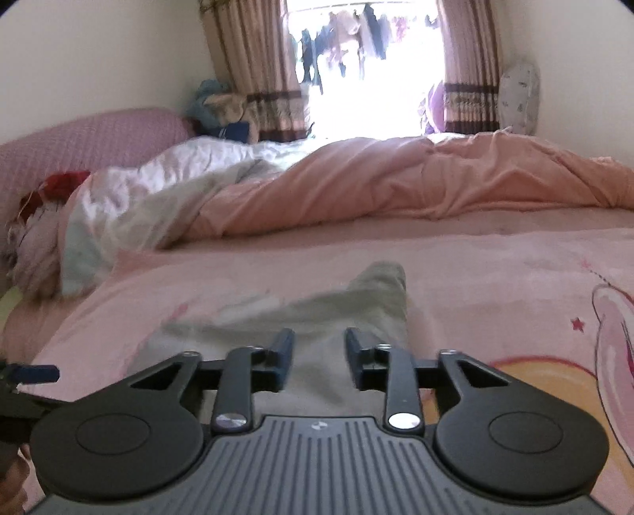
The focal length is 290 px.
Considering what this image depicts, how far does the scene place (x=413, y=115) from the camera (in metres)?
2.51

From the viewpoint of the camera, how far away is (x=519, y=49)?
1473 millimetres

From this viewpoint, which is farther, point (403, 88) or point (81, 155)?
point (403, 88)

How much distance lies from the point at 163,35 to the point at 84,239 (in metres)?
2.09

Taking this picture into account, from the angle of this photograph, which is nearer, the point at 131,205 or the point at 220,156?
the point at 131,205

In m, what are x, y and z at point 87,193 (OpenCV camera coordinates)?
(-0.723, -0.226, 0.677)

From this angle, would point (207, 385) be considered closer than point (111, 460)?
No

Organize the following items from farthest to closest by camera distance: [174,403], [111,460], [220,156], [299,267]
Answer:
1. [220,156]
2. [299,267]
3. [174,403]
4. [111,460]

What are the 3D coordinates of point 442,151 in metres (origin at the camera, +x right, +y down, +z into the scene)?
(0.335, -0.323, 0.735)

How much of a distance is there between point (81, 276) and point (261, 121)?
193.3 centimetres

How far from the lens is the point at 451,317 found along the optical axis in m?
0.32

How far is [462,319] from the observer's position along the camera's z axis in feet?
1.03

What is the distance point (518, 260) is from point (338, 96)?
9.218 ft

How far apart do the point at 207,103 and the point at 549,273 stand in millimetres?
2464

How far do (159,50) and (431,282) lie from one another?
2.50 meters

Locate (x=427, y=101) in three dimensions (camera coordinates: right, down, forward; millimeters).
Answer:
(938, -1478, 2224)

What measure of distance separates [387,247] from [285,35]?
2224mm

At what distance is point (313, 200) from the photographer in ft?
2.10

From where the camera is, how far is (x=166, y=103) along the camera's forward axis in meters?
1.81

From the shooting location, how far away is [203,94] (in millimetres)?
2038

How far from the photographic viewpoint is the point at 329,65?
2.48 m

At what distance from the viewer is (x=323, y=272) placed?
0.47 m

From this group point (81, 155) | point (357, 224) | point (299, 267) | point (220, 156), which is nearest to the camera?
point (299, 267)
